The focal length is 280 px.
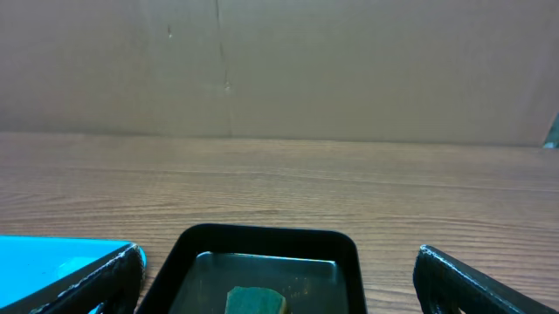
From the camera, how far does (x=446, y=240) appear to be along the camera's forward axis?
348 millimetres

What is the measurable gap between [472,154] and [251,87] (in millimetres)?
462

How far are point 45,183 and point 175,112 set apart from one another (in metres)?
0.273

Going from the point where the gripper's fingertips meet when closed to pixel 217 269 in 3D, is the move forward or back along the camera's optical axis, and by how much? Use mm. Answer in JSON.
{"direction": "forward", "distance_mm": 218}

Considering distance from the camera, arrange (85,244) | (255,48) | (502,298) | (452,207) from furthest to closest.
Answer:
(255,48), (452,207), (85,244), (502,298)

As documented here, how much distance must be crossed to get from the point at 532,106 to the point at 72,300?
723mm

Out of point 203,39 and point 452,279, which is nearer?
point 452,279

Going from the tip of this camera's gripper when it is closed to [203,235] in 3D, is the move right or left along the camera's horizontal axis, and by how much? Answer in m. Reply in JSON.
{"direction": "left", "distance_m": 0.084}

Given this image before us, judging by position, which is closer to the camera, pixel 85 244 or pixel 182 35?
pixel 85 244

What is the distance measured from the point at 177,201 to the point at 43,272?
17.5 cm

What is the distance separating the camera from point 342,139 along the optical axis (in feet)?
2.037

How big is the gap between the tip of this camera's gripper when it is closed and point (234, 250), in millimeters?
252

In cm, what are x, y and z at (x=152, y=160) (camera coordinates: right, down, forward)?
(-24.5, 1.0, 55.7)

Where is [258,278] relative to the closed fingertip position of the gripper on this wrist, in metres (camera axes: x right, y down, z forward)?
(-0.020, 0.097, 0.207)

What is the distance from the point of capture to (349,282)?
277mm

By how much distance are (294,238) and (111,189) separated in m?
0.336

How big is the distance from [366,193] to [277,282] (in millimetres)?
217

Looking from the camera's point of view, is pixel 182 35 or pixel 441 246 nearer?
pixel 441 246

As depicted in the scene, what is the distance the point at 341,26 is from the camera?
0.514m

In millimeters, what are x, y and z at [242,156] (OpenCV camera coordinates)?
(-69, 1, 568)

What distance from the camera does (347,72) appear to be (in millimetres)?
552

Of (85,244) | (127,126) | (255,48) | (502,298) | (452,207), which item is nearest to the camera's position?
(502,298)

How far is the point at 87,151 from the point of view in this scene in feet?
1.988

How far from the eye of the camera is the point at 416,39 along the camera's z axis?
508mm

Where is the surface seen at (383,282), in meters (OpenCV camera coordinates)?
(0.113, 0.133, 0.296)

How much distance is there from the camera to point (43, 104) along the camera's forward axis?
677 mm

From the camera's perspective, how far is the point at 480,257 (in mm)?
323
